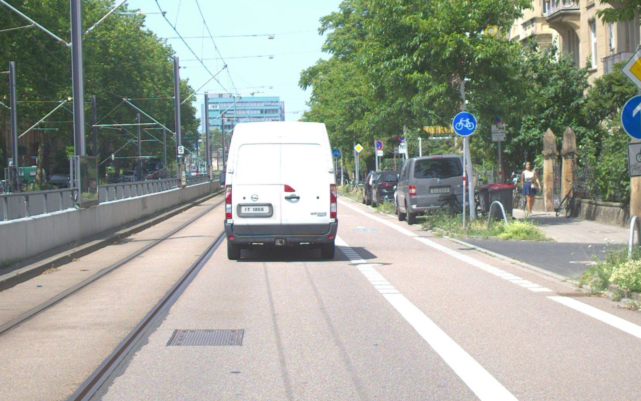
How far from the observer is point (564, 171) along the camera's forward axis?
4168 cm

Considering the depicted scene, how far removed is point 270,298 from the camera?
16.8m

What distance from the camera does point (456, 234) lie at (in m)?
33.1

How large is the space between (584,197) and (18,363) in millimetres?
28626

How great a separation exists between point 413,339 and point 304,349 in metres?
1.27

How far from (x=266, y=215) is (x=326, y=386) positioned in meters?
13.8

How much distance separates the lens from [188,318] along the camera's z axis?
14529 millimetres

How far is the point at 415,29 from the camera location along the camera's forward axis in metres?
35.0

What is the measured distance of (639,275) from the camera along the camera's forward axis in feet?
52.8

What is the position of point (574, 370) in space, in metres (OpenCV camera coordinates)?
(2.02, 1.34, 10.77)

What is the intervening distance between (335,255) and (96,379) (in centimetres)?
1450

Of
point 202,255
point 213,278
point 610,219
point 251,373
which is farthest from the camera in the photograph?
point 610,219

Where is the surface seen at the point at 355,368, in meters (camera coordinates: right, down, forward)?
(0.27, 1.32, 10.79)

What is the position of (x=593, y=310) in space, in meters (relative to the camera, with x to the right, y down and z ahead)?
(3.09, 1.23, 15.38)

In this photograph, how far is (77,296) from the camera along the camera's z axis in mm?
17555

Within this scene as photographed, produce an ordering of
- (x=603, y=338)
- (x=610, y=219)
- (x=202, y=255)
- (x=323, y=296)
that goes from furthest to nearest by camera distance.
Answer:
(x=610, y=219) → (x=202, y=255) → (x=323, y=296) → (x=603, y=338)

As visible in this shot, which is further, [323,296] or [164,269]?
[164,269]

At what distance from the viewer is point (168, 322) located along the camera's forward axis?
14.0 metres

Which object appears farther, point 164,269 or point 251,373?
point 164,269

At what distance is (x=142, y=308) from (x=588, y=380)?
6.72 meters

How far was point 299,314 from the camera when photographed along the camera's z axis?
14901 mm

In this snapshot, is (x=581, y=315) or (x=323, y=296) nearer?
(x=581, y=315)

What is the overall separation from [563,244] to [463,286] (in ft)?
34.5
